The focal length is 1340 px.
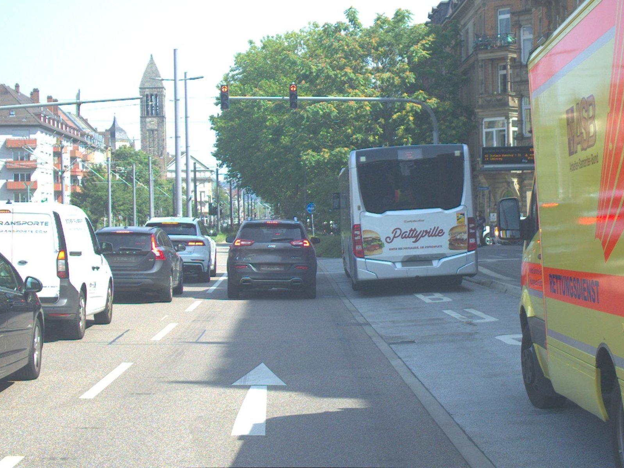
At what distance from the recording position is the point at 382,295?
90.0ft

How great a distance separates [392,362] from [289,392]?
288 centimetres

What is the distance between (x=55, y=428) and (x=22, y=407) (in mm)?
1148

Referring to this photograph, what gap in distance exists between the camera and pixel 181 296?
25994 millimetres

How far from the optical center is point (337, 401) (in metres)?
11.5

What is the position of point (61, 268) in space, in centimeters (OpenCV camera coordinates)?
(-318, 43, 1694)

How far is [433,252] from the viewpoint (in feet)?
88.5

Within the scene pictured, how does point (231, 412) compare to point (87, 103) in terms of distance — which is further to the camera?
point (87, 103)

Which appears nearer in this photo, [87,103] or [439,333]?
[439,333]

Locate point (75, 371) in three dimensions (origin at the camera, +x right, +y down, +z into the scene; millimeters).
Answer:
(-2441, 1413, 13751)

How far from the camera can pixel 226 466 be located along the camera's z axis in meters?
8.41

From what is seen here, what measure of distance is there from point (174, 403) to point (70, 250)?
19.6ft

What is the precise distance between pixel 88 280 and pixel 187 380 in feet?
15.0

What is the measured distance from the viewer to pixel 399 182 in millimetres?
27026

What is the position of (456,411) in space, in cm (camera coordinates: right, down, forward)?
(118, 144, 1096)

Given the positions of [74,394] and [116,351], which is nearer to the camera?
[74,394]

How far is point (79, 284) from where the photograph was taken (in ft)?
55.7

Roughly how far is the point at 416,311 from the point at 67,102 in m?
24.0

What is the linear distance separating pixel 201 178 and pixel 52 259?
192ft

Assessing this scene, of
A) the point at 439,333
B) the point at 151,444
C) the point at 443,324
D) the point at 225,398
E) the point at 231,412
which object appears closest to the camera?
the point at 151,444

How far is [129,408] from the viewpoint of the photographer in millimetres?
11059

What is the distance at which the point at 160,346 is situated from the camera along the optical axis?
1670 cm

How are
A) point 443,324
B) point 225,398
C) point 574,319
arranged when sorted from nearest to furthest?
point 574,319, point 225,398, point 443,324
